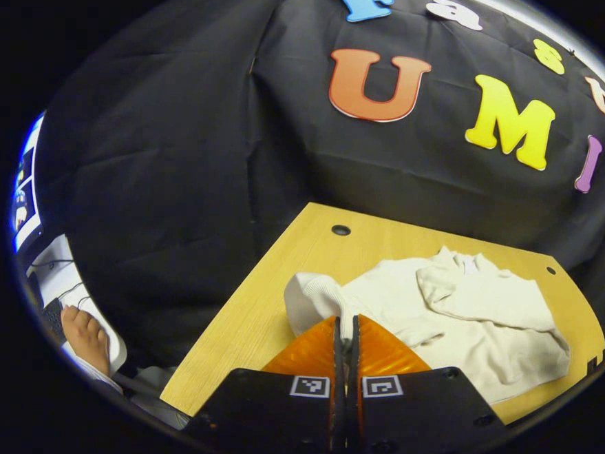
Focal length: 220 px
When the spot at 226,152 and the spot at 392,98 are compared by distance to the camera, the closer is the spot at 392,98.
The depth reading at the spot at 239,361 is 0.236 m.
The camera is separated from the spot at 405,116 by 0.526 m.
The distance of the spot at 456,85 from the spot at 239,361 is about 0.895 m.
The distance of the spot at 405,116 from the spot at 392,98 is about 0.079 m.
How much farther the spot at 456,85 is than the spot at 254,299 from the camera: 0.066 m.
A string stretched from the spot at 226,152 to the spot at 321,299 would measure 0.636 m.
